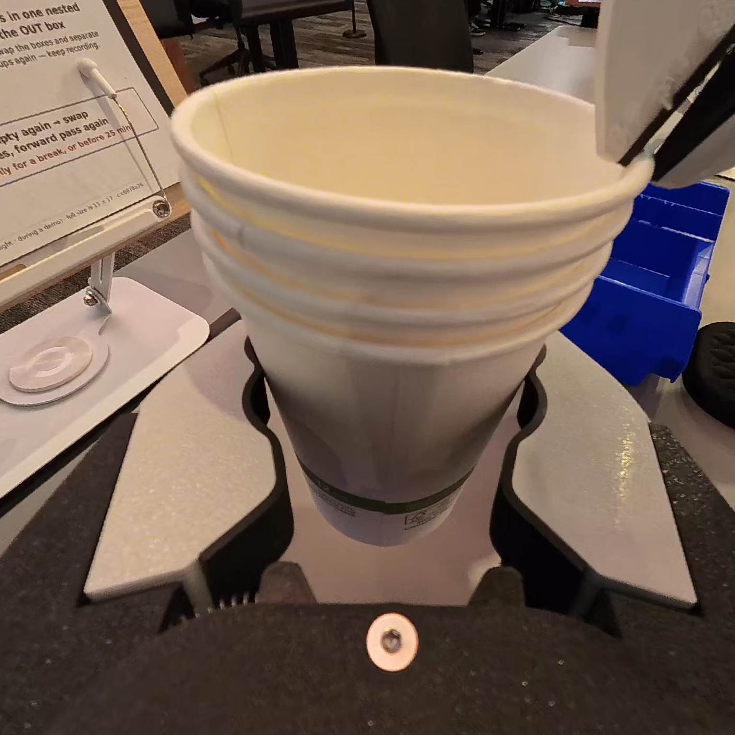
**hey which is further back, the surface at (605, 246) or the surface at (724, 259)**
The surface at (724, 259).

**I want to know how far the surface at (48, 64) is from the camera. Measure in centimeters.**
25.7cm.

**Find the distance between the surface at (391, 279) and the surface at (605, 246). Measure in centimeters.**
4.2cm.

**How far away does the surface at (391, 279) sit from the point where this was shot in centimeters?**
6.0cm.

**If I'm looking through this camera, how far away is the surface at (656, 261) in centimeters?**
44.2cm.

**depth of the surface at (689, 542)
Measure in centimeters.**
6.4cm.

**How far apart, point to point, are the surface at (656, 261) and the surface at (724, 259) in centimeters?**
10.9cm.

